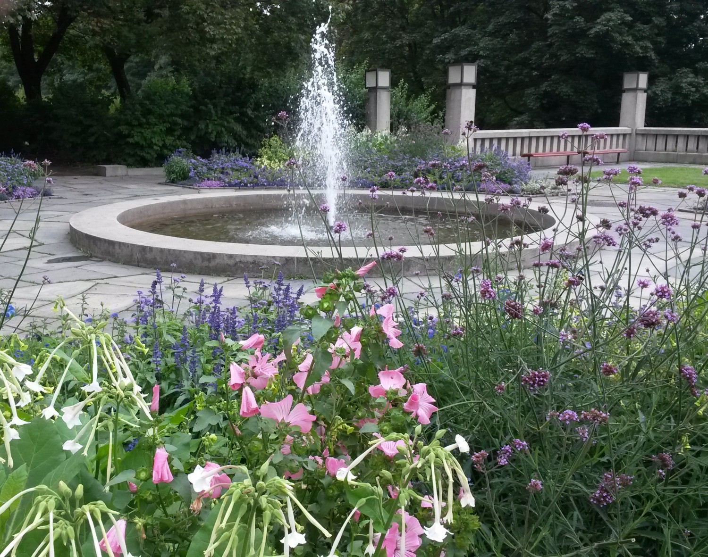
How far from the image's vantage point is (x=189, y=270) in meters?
5.55

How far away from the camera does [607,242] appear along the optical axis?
2.53 m

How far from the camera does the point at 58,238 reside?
6953 millimetres

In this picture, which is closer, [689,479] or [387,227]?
[689,479]

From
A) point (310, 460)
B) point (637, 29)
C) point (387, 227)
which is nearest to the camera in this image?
point (310, 460)

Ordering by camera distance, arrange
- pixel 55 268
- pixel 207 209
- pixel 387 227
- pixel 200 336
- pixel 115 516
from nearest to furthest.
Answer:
pixel 115 516, pixel 200 336, pixel 55 268, pixel 387 227, pixel 207 209

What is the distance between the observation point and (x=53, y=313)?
4.25m

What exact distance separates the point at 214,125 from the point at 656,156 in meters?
11.6

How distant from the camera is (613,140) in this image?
18.6 m

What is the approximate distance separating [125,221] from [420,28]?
24591 millimetres

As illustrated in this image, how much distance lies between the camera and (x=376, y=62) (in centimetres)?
3073

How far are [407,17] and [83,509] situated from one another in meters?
32.6

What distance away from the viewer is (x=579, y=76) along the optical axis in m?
25.1

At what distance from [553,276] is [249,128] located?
14689 mm

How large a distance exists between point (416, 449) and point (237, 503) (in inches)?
22.6

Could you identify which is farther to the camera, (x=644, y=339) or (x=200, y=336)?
(x=200, y=336)

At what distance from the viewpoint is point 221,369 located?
289 centimetres

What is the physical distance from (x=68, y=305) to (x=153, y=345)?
1.55 metres

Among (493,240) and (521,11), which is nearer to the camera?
(493,240)

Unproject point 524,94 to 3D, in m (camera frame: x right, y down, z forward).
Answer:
(6.49, -7.02, 26.47)

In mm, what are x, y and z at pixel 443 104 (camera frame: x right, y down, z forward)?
(4027, -7820, 31250)

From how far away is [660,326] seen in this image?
2150 millimetres

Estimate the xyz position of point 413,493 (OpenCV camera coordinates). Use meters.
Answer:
(0.08, 0.27, 0.89)
